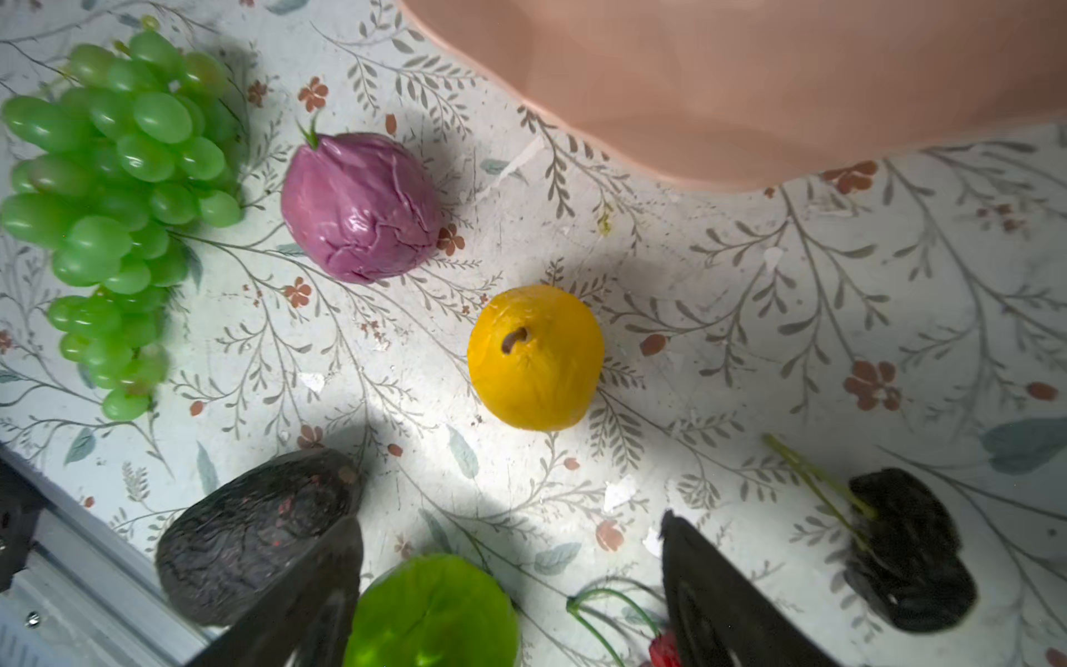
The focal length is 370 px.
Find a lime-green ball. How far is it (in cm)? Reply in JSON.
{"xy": [432, 612], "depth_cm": 13.5}
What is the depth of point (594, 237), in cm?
16.3
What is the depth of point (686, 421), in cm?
15.5
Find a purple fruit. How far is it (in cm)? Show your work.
Pixel: (362, 208)
Edges: (304, 250), (416, 160)
Span in pixels = sqrt((416 - 304)**2 + (250 - 160)**2) = 144 px
True span ~ 5.4 cm
Depth = focal length * true span / span in pixels = 370 * 5.4 / 144 = 13.9 cm
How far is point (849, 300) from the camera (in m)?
0.142
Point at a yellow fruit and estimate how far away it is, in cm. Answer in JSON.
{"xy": [533, 357], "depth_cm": 11.2}
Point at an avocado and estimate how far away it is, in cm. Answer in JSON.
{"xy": [254, 531], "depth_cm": 14.5}
